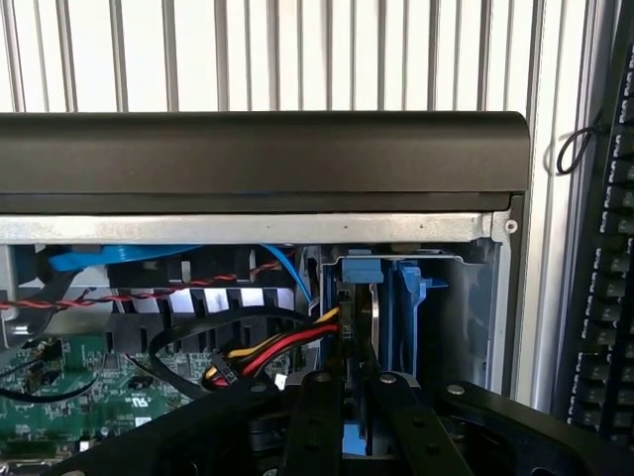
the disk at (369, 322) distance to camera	171 millimetres
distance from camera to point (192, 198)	143 millimetres
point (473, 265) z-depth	179 millimetres
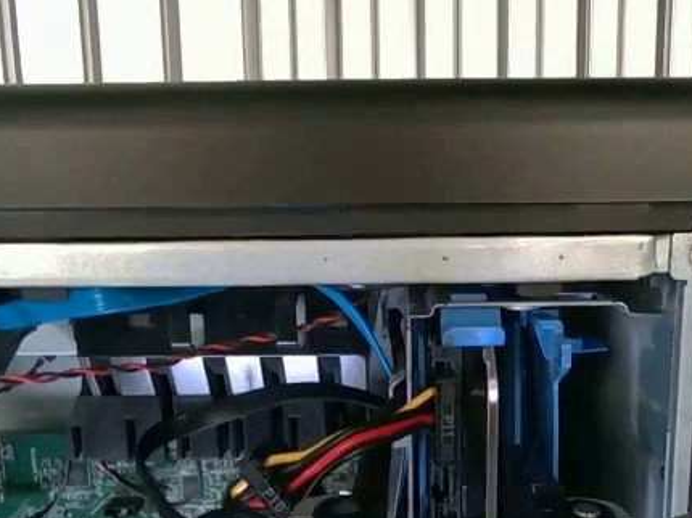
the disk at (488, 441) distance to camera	174 millimetres
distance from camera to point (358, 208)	151 millimetres
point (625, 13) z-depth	309 millimetres
